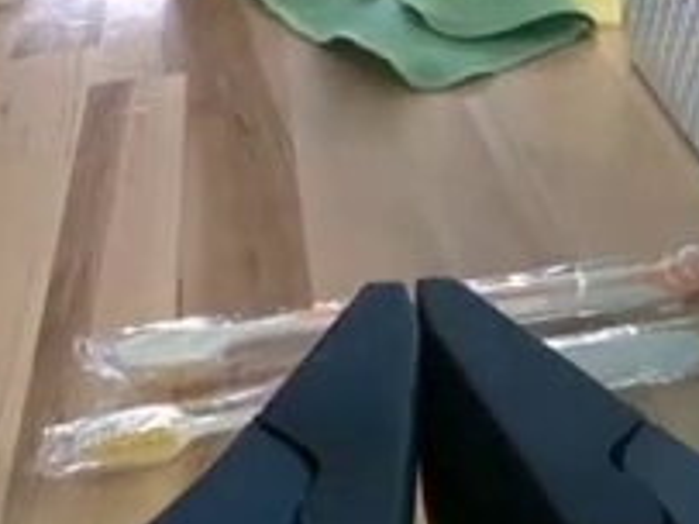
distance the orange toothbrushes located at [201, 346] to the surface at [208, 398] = 0.02 m
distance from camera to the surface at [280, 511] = 0.06 m
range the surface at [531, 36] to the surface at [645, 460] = 0.43 m
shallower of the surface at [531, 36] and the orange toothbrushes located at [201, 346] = the orange toothbrushes located at [201, 346]
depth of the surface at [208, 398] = 0.32 m
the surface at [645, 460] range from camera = 0.07 m
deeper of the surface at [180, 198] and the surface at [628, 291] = the surface at [180, 198]
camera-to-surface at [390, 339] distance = 0.09 m
